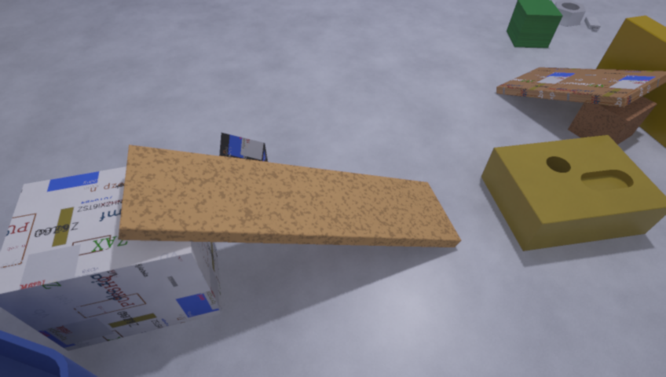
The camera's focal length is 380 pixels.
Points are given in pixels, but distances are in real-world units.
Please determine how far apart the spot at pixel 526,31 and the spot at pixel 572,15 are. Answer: 108mm
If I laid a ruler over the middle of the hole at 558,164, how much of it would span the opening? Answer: 20mm
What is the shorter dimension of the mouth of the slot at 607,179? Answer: 20mm
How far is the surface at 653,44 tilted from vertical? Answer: 0°
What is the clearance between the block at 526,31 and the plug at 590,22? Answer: 78mm
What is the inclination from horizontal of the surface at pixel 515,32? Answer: 89°
